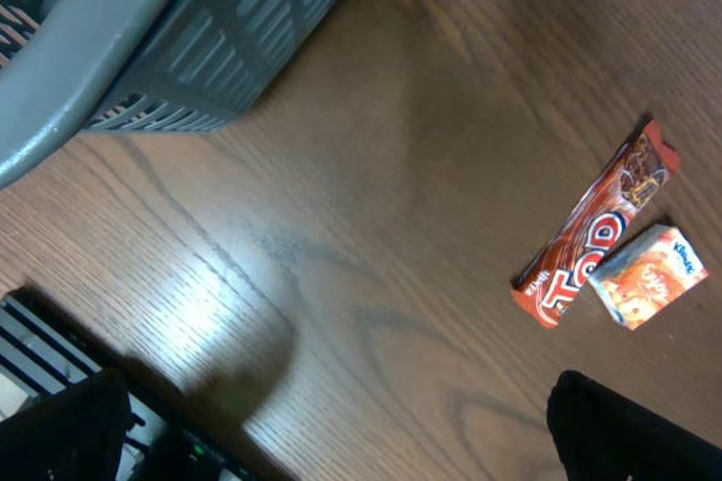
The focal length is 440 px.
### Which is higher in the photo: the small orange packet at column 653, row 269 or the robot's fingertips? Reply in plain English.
The small orange packet at column 653, row 269 is higher in the photo.

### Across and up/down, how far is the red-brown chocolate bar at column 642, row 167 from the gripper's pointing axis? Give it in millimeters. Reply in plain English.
To center the red-brown chocolate bar at column 642, row 167 on the tool axis, the gripper moves 238 millimeters to the right and 24 millimeters down.

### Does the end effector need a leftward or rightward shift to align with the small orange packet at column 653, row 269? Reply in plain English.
To center on the small orange packet at column 653, row 269, the arm must translate right.

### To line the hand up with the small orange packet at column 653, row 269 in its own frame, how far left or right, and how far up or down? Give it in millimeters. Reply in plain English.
The alignment correction needed for the small orange packet at column 653, row 269 in the gripper's own frame is 244 millimeters to the right and 94 millimeters down.

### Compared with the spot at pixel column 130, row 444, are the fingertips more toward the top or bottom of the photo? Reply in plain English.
The fingertips are nearer the top of the photo than the spot at pixel column 130, row 444.

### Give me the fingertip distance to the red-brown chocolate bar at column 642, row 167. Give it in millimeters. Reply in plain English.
The gap between the jaw tips and the red-brown chocolate bar at column 642, row 167 is about 351 millimeters.

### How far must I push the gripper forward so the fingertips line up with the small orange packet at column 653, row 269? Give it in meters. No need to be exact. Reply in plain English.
Measured along the approach axis, the fingertips are short of the small orange packet at column 653, row 269 by 0.22 meters.

